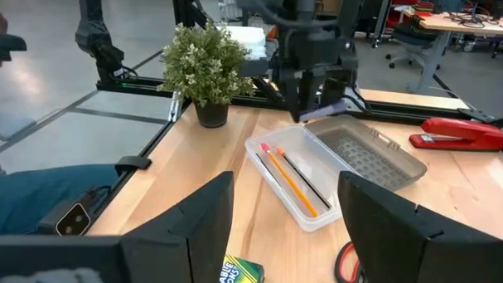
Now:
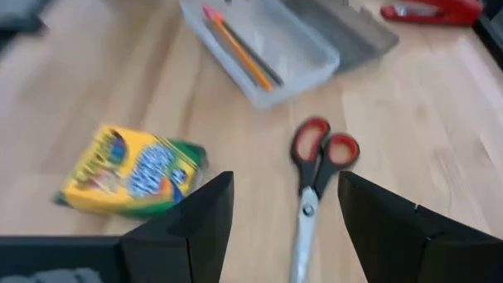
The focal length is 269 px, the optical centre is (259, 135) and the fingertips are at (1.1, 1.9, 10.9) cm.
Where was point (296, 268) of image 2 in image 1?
out of view
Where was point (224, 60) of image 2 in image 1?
[276, 188]
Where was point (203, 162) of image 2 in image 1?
[261, 278]
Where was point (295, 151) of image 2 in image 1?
[338, 273]
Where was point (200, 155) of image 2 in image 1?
[260, 273]
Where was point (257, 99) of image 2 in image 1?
[304, 222]
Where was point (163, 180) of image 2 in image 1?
out of view
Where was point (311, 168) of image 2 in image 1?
out of view
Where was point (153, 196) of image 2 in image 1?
out of view
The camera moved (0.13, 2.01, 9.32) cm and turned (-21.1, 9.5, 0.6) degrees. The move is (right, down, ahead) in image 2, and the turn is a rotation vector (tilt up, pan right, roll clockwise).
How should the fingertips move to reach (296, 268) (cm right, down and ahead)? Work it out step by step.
Same point in image 1: out of view, so can't triangulate
Depth ≈ 22.8 cm
Right of the camera = (x − centre x) × depth / focal length = (296 − 259) × 22.8 / 269 = 3.1 cm
Down from the camera = (y − centre y) × depth / focal length = (268 − 135) × 22.8 / 269 = 11.3 cm
Offset = (right, down, depth) − fingertips = (3.1, 11.3, 22.8) − (1.1, 1.9, 10.9) = (2.0, 9.4, 11.9) cm
Would the fingertips close on that exact spot? no
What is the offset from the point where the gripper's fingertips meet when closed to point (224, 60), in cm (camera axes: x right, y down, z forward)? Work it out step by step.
Same point in image 1: (276, 188)
Lens distortion: small
With the camera's turn undone = (276, 188) rotated by (21.1, -9.5, -0.6) degrees = (231, 88)
Disparity in y = 88 − 60 = 28 px
Pixels from centre = 88 − 135 = -47 px
Depth = (focal length × move down − pixels from centre × move ahead) / disparity = (269 × 2.01 − (-47) × 9.32) / 28 = (540.69 − (-438.04)) / 28 = 978.73 / 28 = 35.0 cm
Right of the camera = (x − centre x) × depth / focal length = (224 − 259) × 35.0 / 269 = -4.6 cm
Down from the camera = (y − centre y) × depth / focal length = (60 − 135) × 35.0 / 269 = -9.8 cm
Offset = (right, down, depth) − fingertips = (-4.6, -9.8, 35.0) − (1.1, 1.9, 10.9) = (-5.7, -11.7, 24.1) cm
Would the fingertips close on that exact spot? no
